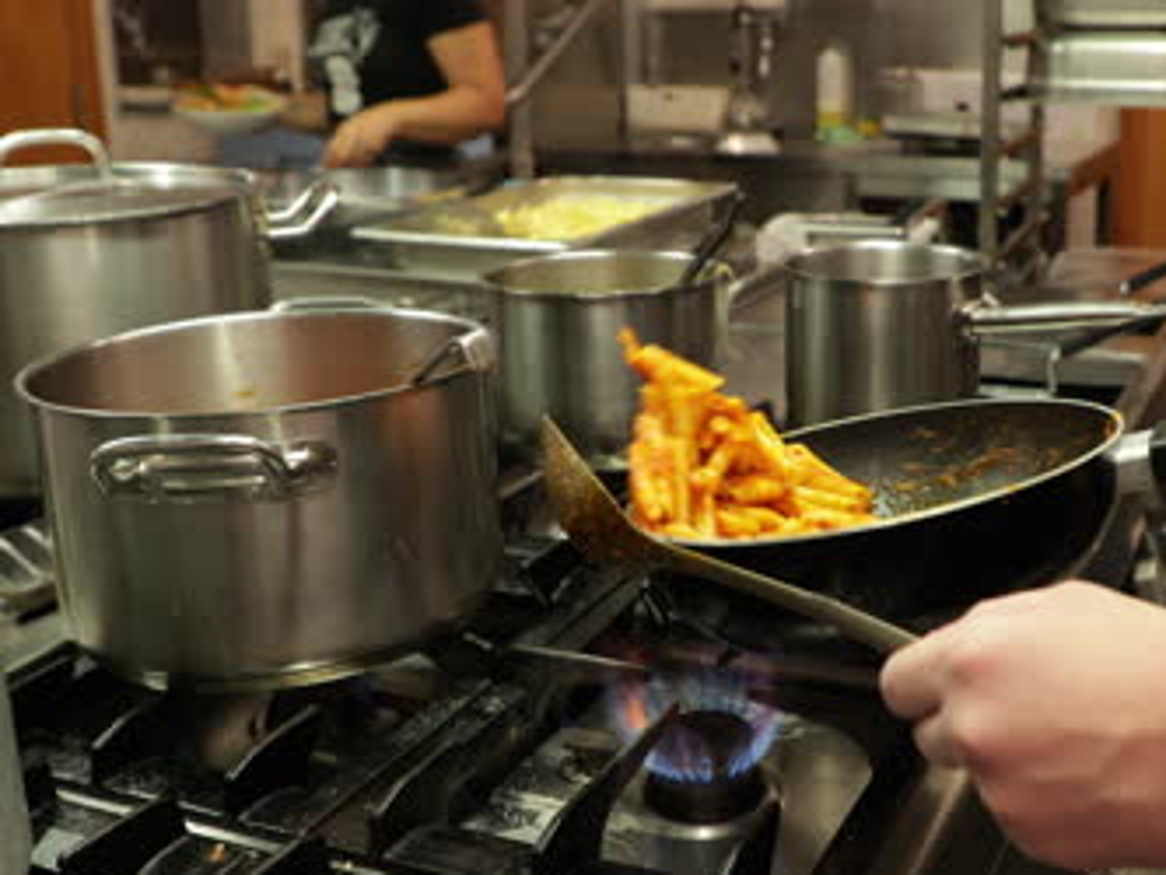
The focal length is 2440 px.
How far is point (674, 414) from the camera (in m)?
1.56
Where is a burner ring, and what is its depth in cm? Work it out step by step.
Pixel: (705, 771)
Edges: (660, 813), (747, 722)
Span in pixels = √((747 − 660)² + (813 − 722)²) = 126 px
Physical span ≈ 7.3 cm
Depth = focal length × physical span / span in pixels = 2440 × 7.3 / 126 = 141.4 cm
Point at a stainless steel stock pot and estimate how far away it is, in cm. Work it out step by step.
Pixel: (267, 491)
Edges: (50, 516), (495, 463)
Span in pixels = √((495 − 50)² + (516 − 463)²) = 448 px
Physical span ≈ 25.7 cm
Depth = focal length × physical span / span in pixels = 2440 × 25.7 / 448 = 140.0 cm
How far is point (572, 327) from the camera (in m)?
1.73
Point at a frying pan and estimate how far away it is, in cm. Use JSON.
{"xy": [975, 498], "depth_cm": 150.9}
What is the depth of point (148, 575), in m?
1.39
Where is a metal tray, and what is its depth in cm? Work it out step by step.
Pixel: (502, 246)
Edges: (358, 239), (733, 190)
Span in pixels = √((733 − 358)² + (239 − 190)²) = 378 px
Physical span ≈ 36.5 cm
Depth = focal length × physical span / span in pixels = 2440 × 36.5 / 378 = 235.6 cm
